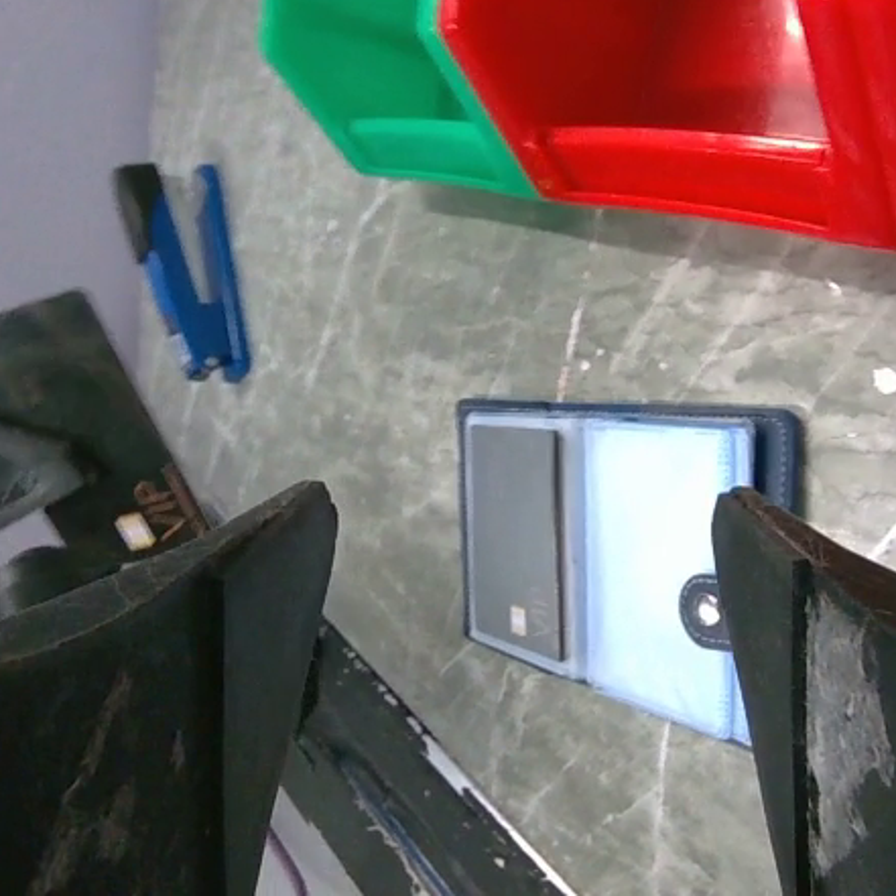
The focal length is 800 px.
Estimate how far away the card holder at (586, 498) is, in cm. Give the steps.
Real size ≈ 10.1 cm
Edges: (619, 698), (630, 406)
Size in the image = √((630 - 619)² + (698 - 406)²) = 292 px
Distance = focal length × real size / size in the image = 800 × 10.1 / 292 = 27.7 cm
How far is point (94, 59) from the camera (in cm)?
60.1
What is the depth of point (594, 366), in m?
0.29
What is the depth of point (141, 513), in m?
0.24
